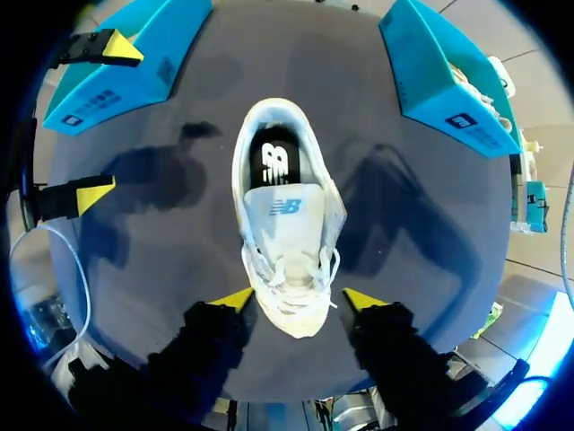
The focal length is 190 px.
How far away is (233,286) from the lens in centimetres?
25.7

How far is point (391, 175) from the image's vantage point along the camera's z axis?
0.275 metres

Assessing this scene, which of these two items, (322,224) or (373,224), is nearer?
(322,224)

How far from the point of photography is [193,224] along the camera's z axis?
24.0 centimetres

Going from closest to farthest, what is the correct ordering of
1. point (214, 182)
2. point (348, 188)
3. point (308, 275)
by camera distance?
point (308, 275) < point (214, 182) < point (348, 188)

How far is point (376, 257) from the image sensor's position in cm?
28.5

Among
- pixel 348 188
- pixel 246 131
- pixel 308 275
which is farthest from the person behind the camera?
pixel 348 188

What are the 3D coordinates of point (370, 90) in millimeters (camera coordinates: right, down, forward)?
(124, -228, 256)

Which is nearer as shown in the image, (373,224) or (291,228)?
(291,228)

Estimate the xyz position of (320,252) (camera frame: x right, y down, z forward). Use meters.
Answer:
(0.019, 0.029, 0.169)

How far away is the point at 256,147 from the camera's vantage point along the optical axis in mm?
201

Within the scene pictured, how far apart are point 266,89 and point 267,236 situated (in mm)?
224

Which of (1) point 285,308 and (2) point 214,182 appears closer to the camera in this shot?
(1) point 285,308

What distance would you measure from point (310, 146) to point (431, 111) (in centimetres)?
25.0

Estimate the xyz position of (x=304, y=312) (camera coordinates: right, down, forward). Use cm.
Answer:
(0.5, 10.3, 19.5)

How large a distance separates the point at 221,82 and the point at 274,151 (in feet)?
0.557

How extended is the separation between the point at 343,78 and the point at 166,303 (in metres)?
0.488

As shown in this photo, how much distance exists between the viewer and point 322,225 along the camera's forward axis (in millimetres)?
174

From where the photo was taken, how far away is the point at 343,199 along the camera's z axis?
0.877 feet

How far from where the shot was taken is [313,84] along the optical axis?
243mm

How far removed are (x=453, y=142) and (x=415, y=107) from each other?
0.165 metres

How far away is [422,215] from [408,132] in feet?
0.506

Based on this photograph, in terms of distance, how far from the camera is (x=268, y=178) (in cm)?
20.9
